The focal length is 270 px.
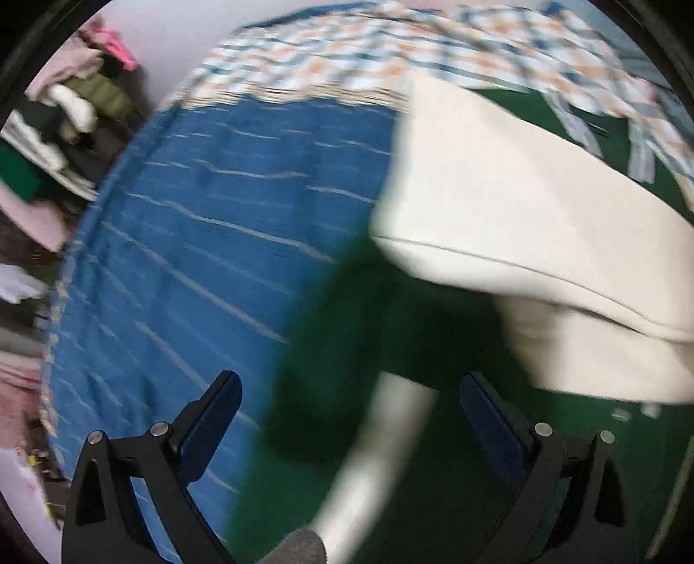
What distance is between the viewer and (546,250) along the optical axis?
14.1 centimetres

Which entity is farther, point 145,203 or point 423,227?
point 145,203

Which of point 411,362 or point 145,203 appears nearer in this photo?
point 411,362

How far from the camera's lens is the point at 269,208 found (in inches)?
8.44

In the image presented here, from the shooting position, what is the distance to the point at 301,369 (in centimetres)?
15.8

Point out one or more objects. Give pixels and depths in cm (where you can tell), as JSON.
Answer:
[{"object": "checked cloth", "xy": [391, 48]}, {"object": "blue striped bedcover", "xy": [208, 243], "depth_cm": 21.5}]

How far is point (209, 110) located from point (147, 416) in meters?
0.449

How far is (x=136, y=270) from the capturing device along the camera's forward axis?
23.2cm

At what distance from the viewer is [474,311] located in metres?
0.149

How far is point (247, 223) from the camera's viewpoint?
213 mm

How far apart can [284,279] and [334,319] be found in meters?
0.050

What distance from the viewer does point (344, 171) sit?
219 mm

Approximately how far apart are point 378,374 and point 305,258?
96 millimetres

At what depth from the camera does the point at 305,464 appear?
13.5 centimetres

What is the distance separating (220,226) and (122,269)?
0.556 ft

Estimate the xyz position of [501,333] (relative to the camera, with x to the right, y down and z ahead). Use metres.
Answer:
(0.092, 0.025, 0.141)

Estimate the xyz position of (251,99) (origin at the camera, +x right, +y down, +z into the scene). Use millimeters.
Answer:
(-148, -292, 301)

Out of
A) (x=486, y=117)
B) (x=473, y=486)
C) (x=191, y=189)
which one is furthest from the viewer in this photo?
(x=191, y=189)
